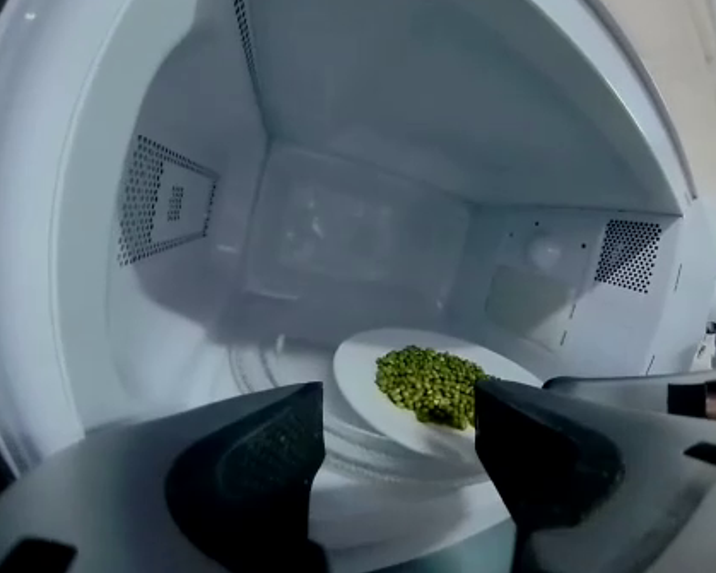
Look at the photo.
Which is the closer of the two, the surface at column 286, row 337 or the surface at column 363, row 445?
surface at column 363, row 445
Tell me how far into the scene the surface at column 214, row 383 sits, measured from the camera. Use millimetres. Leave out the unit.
139
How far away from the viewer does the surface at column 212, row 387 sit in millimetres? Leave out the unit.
136
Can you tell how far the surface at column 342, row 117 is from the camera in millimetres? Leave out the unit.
164
